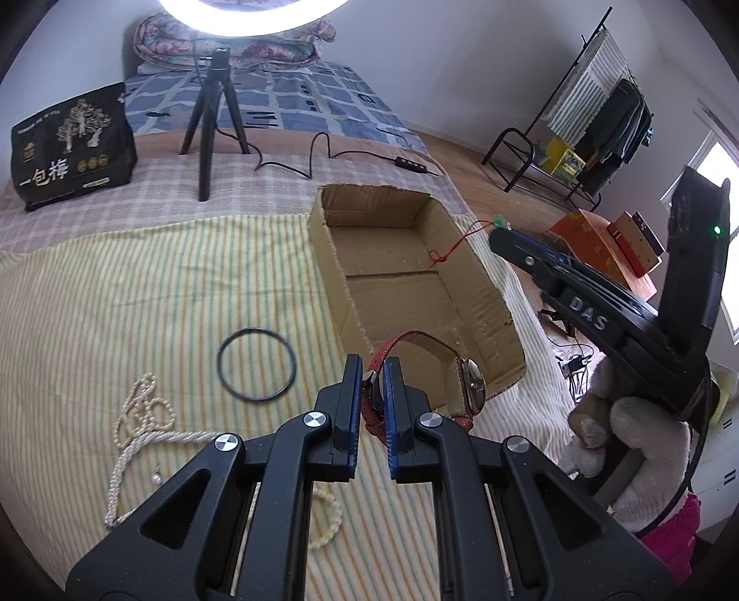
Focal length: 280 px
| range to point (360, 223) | 359 millimetres |
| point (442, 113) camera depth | 1595 millimetres |
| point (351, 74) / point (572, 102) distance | 1404 millimetres |
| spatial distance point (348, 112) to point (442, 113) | 1266 millimetres |
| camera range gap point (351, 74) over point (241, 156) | 654 millimetres |
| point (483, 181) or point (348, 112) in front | point (348, 112) |
